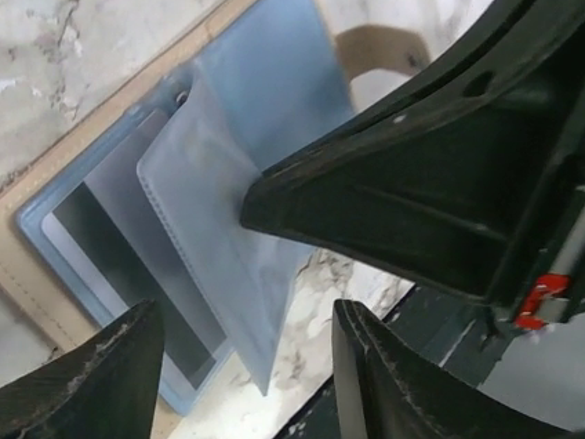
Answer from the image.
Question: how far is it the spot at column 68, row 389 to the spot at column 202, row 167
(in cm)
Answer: 11.6

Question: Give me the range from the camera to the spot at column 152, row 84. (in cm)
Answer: 18.7

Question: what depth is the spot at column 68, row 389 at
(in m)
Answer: 0.086

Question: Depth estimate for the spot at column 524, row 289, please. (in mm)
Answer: 165

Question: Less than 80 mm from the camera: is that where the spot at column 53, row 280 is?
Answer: no

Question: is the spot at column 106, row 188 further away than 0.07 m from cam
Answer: yes

